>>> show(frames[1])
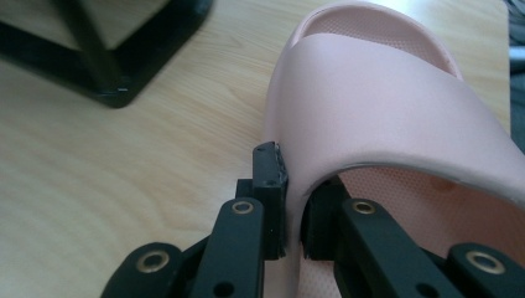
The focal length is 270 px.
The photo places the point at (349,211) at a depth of 6.9 cm.
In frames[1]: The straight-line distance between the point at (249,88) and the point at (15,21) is 22.5 cm.
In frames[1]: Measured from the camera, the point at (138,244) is 15.1 cm away.
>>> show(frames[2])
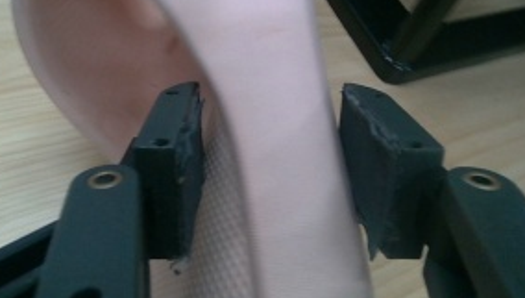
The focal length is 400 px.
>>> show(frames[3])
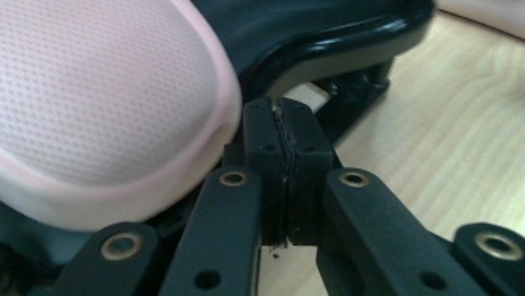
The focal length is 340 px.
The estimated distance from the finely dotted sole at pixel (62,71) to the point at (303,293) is 16.7 cm.
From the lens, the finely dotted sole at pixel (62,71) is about 11.5 cm away.
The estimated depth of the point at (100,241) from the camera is 6.1 cm.
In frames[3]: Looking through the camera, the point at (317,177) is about 8.7 cm away.
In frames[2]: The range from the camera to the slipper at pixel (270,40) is 10.1 cm.
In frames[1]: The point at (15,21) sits 24.3 cm from the camera.
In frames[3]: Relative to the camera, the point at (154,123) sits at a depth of 11.5 cm.
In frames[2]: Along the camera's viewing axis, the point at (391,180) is 7.9 cm out.
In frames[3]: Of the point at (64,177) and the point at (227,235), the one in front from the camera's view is the point at (227,235).
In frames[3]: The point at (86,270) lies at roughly 5.5 cm from the camera.
